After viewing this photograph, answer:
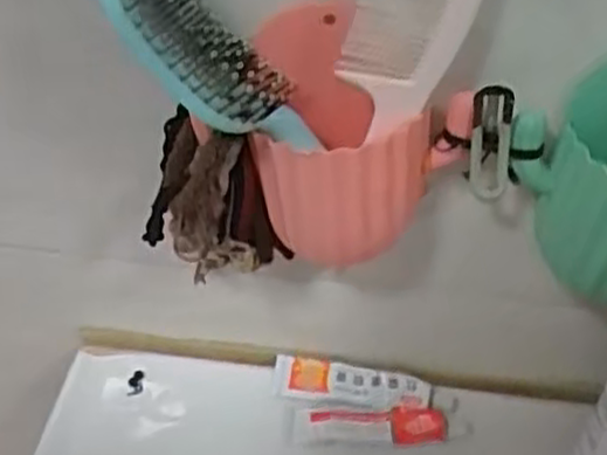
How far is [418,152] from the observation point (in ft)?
1.374

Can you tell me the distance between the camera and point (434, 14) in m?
0.370

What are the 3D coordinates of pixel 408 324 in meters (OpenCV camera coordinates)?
(0.064, 0.059, 0.536)

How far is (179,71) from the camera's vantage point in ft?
1.188

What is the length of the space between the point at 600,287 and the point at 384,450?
170 mm

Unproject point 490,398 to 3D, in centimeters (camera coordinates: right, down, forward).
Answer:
(11.8, 10.8, 55.1)

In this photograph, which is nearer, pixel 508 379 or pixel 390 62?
pixel 390 62

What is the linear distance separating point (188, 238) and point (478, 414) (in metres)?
0.215

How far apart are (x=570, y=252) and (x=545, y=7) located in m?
0.124

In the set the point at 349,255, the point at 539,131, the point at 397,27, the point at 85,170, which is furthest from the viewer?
the point at 85,170

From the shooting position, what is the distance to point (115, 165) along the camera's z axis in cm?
51.3

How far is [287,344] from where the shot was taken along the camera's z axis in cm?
55.9

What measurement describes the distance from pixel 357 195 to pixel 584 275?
0.126m

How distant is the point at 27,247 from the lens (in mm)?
536

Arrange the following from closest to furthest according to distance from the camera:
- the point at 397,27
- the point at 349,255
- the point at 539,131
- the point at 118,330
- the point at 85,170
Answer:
the point at 397,27, the point at 539,131, the point at 349,255, the point at 85,170, the point at 118,330

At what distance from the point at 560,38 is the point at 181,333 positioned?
303mm

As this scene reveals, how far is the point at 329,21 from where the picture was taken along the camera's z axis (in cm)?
40.0

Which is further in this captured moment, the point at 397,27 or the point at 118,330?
the point at 118,330

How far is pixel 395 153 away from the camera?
1.333 ft

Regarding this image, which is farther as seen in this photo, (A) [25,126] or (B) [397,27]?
(A) [25,126]

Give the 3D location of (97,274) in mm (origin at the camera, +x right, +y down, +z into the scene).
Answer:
(-126, 29, 540)

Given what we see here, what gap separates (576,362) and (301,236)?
8.29 inches

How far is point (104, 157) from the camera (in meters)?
0.507
